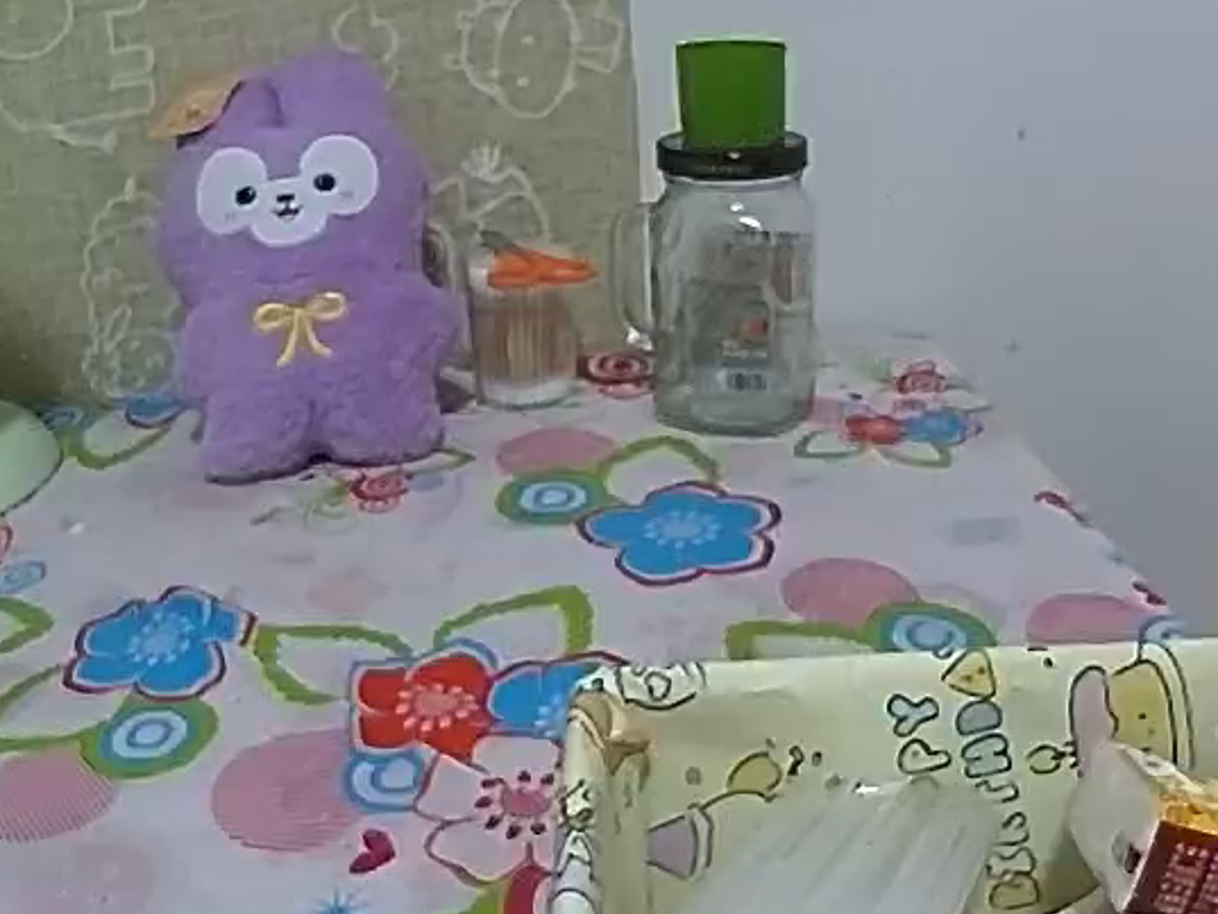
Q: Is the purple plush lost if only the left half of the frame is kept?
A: No.
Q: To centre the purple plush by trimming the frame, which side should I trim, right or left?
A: Right.
